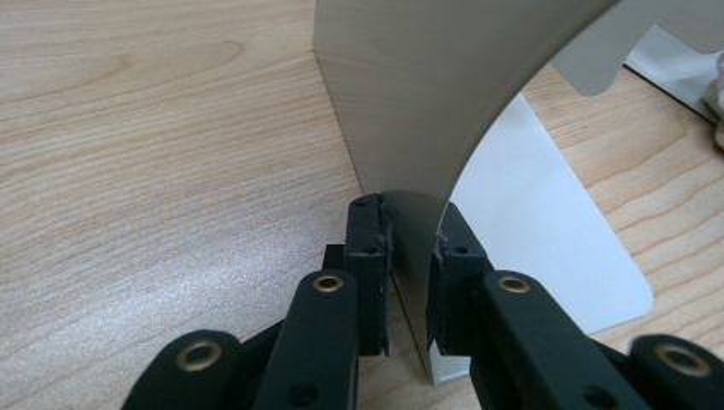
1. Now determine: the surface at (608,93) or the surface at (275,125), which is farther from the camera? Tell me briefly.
The surface at (608,93), by depth.
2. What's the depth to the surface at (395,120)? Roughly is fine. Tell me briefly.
Approximately 8cm.
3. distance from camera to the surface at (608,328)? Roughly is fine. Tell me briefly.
Roughly 11cm.
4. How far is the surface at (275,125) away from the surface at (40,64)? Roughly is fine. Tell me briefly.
~9cm
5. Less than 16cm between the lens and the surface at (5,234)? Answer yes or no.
Yes.
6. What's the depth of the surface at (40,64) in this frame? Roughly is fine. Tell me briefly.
About 13cm from the camera.
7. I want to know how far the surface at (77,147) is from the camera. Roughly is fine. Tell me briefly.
Close to 12cm.
